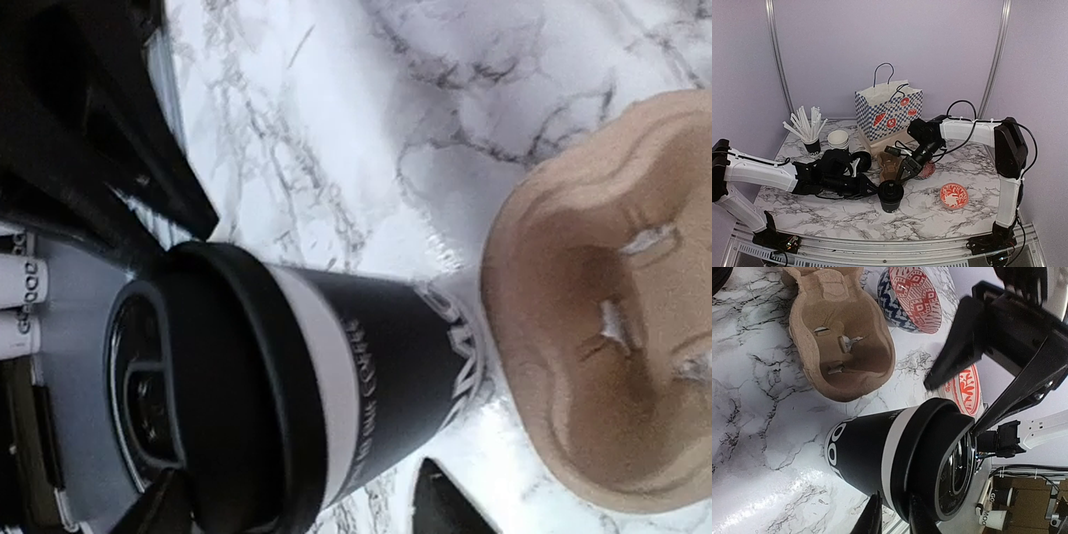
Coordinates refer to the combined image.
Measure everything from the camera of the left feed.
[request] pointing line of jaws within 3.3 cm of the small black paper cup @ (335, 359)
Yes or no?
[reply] yes
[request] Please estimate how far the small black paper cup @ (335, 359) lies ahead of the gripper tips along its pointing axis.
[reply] ~2.1 cm
